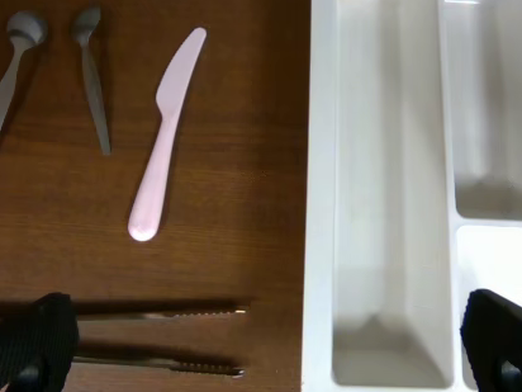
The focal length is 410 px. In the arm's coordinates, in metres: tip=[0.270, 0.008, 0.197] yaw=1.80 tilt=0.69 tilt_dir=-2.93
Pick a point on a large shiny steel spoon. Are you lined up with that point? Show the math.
Large shiny steel spoon: at (27, 28)
Spot straight below the gripper: (264, 281)
Offset right in the image ~ -0.191 m
Offset up in the image ~ 0.192 m
Image right, in the arm's axes = (cos(yaw), sin(yaw)) = (cos(1.80), sin(1.80)) = (-0.227, 0.974)
Image up, in the arm's axes = (-sin(yaw), cos(yaw)) = (-0.974, -0.227)
Move = offset right * image right + offset up * image up = -0.191 * (-0.227, 0.974) + 0.192 * (-0.974, -0.227) = (-0.144, -0.230) m
Goal = tip + move = (0.270, 0.008) + (-0.144, -0.230) = (0.126, -0.222) m
Distance to move = sqrt((-0.144)**2 + (-0.230)**2) = 0.271 m
Lined up (within 0.02 m)? 0.271 >= 0.02, so no
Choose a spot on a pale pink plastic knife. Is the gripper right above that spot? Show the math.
Pale pink plastic knife: at (148, 204)
Spot straight below the gripper: (264, 281)
Offset right in the image ~ -0.085 m
Offset up in the image ~ 0.053 m
Image right, in the arm's axes = (cos(yaw), sin(yaw)) = (cos(1.80), sin(1.80)) = (-0.227, 0.974)
Image up, in the arm's axes = (-sin(yaw), cos(yaw)) = (-0.974, -0.227)
Move = offset right * image right + offset up * image up = -0.085 * (-0.227, 0.974) + 0.053 * (-0.974, -0.227) = (-0.032, -0.095) m
Goal = tip + move = (0.270, 0.008) + (-0.032, -0.095) = (0.238, -0.087) m
Distance to move = sqrt((-0.032)**2 + (-0.095)**2) = 0.100 m
Lined up (within 0.02 m)? 0.100 >= 0.02, so no
